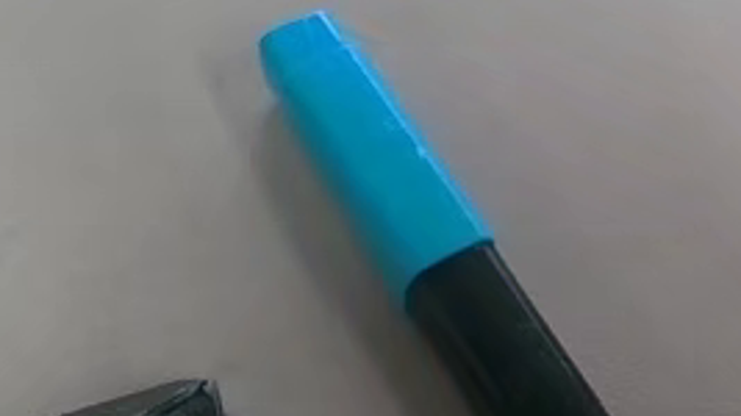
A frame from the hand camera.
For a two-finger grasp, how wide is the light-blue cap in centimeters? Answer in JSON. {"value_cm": 1.0}
